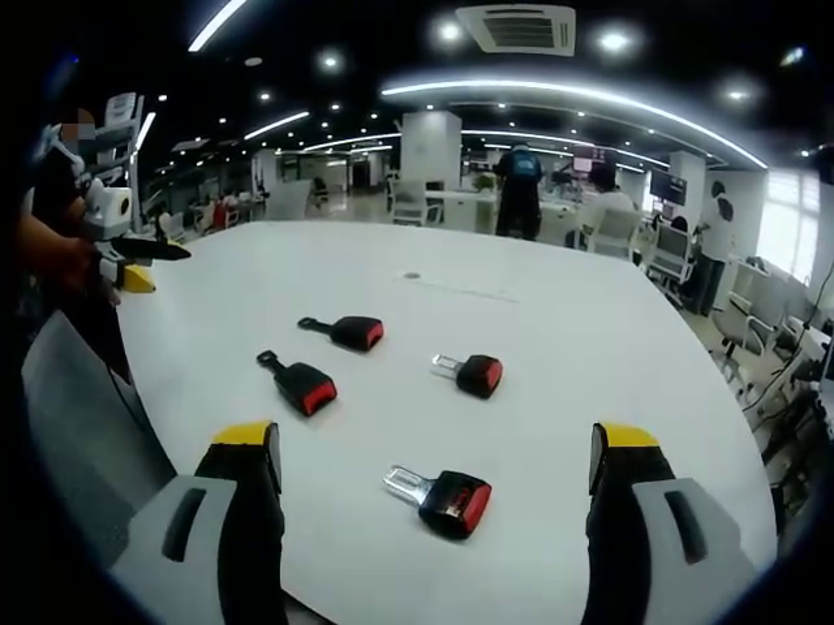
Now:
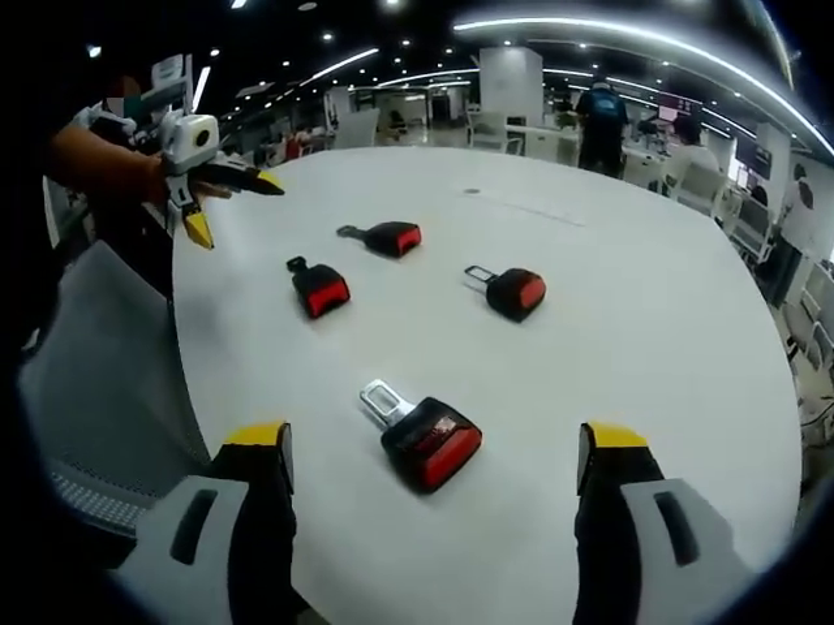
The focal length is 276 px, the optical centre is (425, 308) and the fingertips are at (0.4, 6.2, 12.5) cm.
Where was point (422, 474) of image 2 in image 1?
[461, 525]
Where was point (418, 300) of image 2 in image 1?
[399, 391]
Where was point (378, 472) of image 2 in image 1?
[420, 535]
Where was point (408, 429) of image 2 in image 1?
[438, 497]
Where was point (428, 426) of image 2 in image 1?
[454, 491]
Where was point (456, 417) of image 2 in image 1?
[472, 479]
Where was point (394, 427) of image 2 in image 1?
[424, 499]
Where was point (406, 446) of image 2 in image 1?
[444, 509]
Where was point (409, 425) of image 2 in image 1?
[438, 494]
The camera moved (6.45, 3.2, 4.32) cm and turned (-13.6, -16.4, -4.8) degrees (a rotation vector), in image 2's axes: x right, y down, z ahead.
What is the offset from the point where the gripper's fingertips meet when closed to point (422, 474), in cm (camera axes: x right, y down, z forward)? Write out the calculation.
Same point in image 1: (461, 525)
Lens distortion: large, but it has little effect on this depth
Corrected for the turn = (461, 525) rotated by (13.6, 16.4, 4.8) degrees = (520, 449)
Parallax in x = 520 − 422 = 98 px
Pixels from centre = 520 − 425 = 95 px
Depth = (focal length × move right − pixels from centre × move ahead) / parallax = (276 × 6.45 − 95 × 4.32) / 98 = (1780.2 − 410.4) / 98 = 1369.8 / 98 = 14.0 cm
Right of the camera ≈ -0.1 cm
Down from the camera ≈ 9.7 cm
Offset = (right, down, depth) − fingertips = (-0.1, 9.7, 14.0) − (0.4, 6.2, 12.5) = (-0.5, 3.5, 1.5) cm
If I closed now, would that point be between the fingertips? no
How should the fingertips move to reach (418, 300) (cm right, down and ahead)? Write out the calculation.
Same point in image 1: (399, 391)
Lens distortion: small
Corrected for the turn = (399, 391) rotated by (13.6, 16.4, 4.8) degrees = (474, 324)
Parallax in x = 474 − 418 = 56 px
Pixels from centre = 474 − 425 = 49 px
Depth = (focal length × move right − pixels from centre × move ahead) / parallax = (276 × 6.45 − 49 × 4.32) / 56 = (1780.2 − 211.68) / 56 = 1568.52 / 56 = 28.0 cm
Right of the camera = (x − centre x) × depth / focal length = (418 − 425) × 28.0 / 276 = -0.7 cm
Down from the camera = (y − centre y) × depth / focal length = (300 − 308) × 28.0 / 276 = -0.8 cm
Offset = (right, down, depth) − fingertips = (-0.7, -0.8, 28.0) − (0.4, 6.2, 12.5) = (-1.1, -7.0, 15.5) cm
If I closed now, would that point be between the fingertips? no
